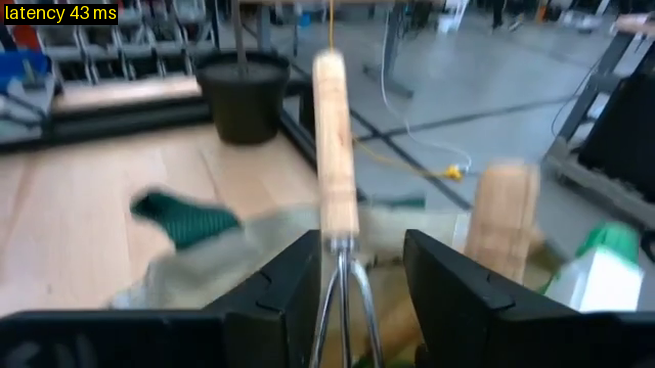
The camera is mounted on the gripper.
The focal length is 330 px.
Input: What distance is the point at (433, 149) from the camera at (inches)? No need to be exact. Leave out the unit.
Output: 83
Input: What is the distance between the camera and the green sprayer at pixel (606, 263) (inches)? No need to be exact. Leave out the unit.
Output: 4
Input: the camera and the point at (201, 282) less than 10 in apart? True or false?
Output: True
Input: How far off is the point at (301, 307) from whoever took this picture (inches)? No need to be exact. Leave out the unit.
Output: 3
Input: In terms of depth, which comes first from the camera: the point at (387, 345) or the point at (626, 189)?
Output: point at (387, 345)
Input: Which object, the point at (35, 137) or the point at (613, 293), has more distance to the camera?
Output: point at (35, 137)
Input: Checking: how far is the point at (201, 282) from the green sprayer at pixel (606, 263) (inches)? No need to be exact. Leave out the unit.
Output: 5
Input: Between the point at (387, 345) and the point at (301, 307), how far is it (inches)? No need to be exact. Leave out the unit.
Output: 3
